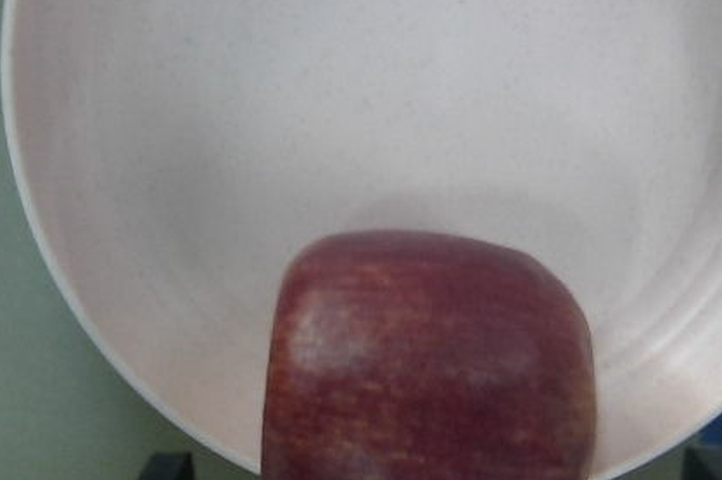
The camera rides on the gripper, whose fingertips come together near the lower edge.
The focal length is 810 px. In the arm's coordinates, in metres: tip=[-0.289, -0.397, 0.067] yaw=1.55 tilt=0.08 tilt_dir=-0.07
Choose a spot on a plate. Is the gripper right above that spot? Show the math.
Plate: at (617, 73)
Spot straight below the gripper: (435, 472)
Error right in the image: about 0.047 m
Error up in the image: about 0.072 m
Image right, in the arm's axes = (cos(yaw), sin(yaw)) = (cos(1.55), sin(1.55)) = (0.021, 1.000)
Image up, in the arm's axes = (-sin(yaw), cos(yaw)) = (-1.000, 0.021)
Move = error right * image right + error up * image up = 0.047 * (0.021, 1.000) + 0.072 * (-1.000, 0.021) = (-0.071, 0.049) m
Goal = tip + move = (-0.289, -0.397) + (-0.071, 0.049) = (-0.360, -0.348) m
Distance to move = sqrt((-0.071)^2 + 0.049^2) = 0.086 m
Lined up (within 0.02 m)? 0.086 >= 0.02, so no
